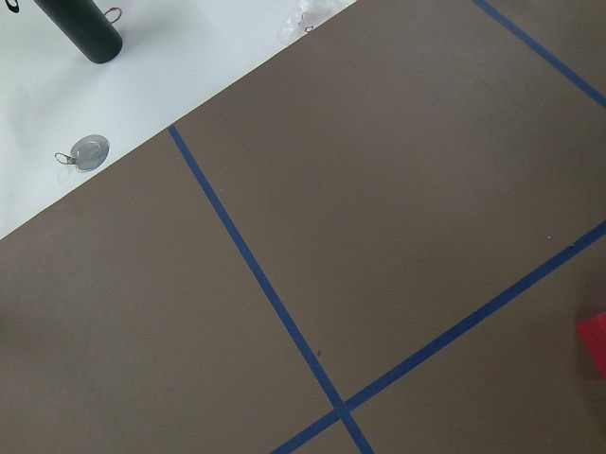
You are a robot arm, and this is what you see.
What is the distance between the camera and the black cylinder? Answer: 71.1 cm
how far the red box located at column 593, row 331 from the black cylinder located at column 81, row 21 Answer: 81.3 cm
